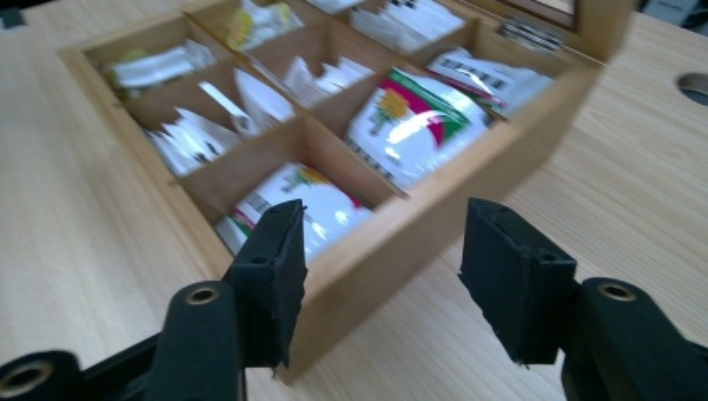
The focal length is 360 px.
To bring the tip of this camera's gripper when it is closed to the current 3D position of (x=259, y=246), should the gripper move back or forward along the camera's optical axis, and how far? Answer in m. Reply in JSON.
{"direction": "back", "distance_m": 0.039}

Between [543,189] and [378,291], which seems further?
[543,189]

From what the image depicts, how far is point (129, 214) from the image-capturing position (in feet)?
0.78

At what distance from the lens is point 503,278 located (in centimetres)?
7.6

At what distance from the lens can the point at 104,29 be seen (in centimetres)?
37.8

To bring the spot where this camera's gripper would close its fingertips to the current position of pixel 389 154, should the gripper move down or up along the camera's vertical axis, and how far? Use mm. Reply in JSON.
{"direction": "up", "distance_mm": 30}

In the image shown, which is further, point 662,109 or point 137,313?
point 662,109

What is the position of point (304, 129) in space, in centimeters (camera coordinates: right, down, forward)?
(-2.5, -3.6, 18.7)

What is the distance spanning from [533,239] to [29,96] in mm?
411

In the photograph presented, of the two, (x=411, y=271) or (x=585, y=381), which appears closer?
(x=585, y=381)

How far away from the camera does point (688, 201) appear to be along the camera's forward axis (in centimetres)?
23.4

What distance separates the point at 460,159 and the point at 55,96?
349 mm

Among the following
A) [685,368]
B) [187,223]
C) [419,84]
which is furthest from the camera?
[419,84]

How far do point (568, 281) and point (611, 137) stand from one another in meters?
0.26

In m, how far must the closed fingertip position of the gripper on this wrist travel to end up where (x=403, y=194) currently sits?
0.04

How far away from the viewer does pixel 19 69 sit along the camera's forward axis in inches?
13.30

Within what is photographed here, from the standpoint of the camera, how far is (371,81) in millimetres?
202

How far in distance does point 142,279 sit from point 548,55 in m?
0.27

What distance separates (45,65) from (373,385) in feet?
1.33

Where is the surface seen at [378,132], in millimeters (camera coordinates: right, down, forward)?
(13, -36, 193)

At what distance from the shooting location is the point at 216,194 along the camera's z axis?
174 millimetres

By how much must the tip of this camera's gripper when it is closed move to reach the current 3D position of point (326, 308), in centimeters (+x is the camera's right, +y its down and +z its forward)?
(-1.9, 3.5, 2.8)

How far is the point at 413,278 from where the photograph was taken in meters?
0.21

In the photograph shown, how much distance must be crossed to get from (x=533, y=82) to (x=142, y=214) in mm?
252

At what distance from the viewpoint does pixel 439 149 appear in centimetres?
17.1

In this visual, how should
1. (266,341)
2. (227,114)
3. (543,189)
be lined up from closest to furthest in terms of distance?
(266,341) → (227,114) → (543,189)

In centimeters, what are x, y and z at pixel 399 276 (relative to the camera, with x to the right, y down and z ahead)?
(2.3, 3.8, 18.3)
